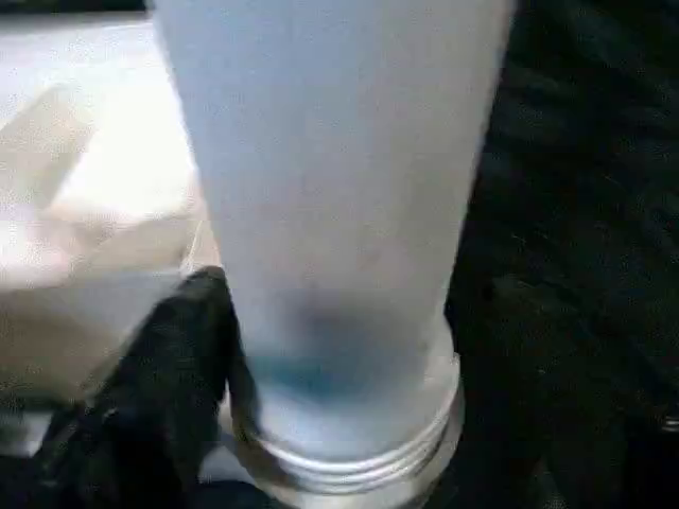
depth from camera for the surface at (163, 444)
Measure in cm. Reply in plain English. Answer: The surface at (163, 444) appears at a camera distance of 5.7 centimetres.
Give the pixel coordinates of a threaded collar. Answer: (350, 467)
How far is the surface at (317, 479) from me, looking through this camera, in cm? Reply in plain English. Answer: The camera is separated from the surface at (317, 479) by 8.7 centimetres.
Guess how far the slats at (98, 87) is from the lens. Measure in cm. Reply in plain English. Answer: I can't spot any slats.
